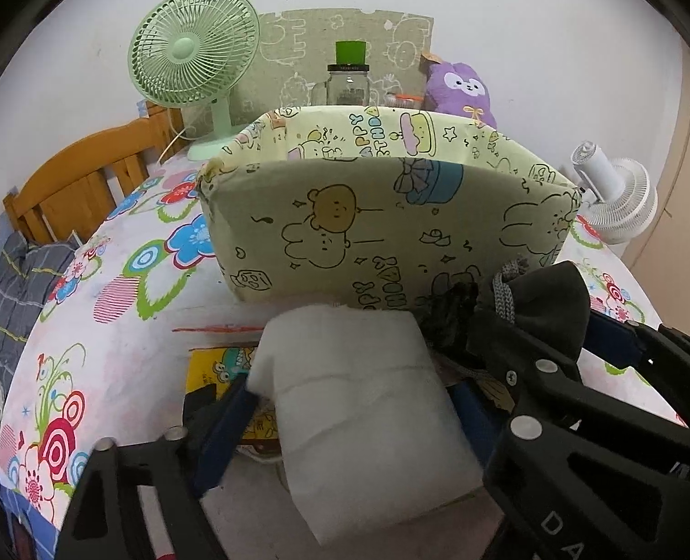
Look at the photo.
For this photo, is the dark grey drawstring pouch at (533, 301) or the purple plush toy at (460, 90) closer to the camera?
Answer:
The dark grey drawstring pouch.
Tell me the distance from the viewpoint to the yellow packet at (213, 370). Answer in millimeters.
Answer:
About 118 millimeters.
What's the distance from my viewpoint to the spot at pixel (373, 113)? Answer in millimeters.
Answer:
About 214 millimeters.
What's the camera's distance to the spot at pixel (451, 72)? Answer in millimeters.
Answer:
About 427 millimeters.
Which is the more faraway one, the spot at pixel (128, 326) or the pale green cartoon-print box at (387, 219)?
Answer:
The spot at pixel (128, 326).
